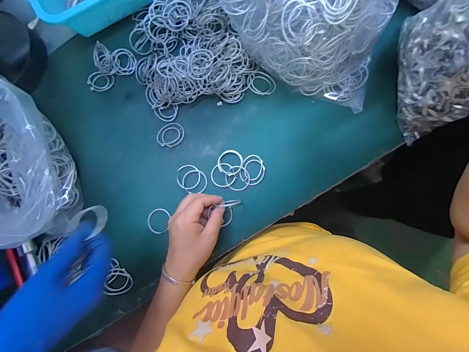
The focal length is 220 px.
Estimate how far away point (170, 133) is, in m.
0.36
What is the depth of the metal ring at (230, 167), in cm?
35.0
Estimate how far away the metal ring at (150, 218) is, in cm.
35.8
